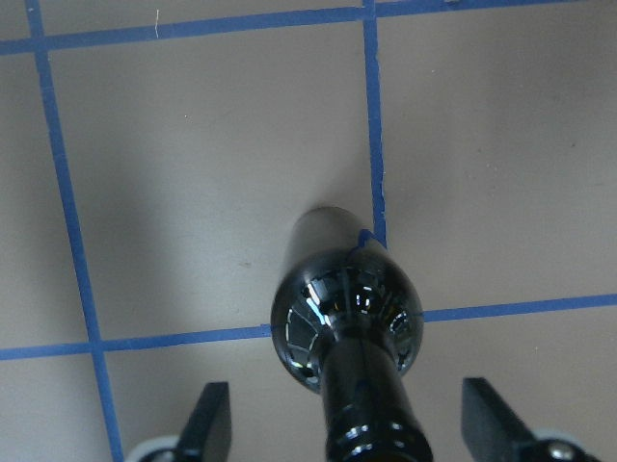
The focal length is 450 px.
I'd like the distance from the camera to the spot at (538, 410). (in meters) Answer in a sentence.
The spot at (538, 410) is at a depth of 0.389 m.

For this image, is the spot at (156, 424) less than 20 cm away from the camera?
no

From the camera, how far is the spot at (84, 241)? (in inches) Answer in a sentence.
The estimated depth of the spot at (84, 241) from the camera is 13.8 in.

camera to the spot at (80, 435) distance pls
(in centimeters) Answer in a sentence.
Looking through the camera, the spot at (80, 435) is about 38.6 cm away.

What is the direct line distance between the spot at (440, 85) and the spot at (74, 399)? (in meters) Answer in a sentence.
The actual distance between the spot at (440, 85) and the spot at (74, 399) is close to 0.395 m.

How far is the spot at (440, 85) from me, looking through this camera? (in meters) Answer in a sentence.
Looking through the camera, the spot at (440, 85) is about 0.332 m away.

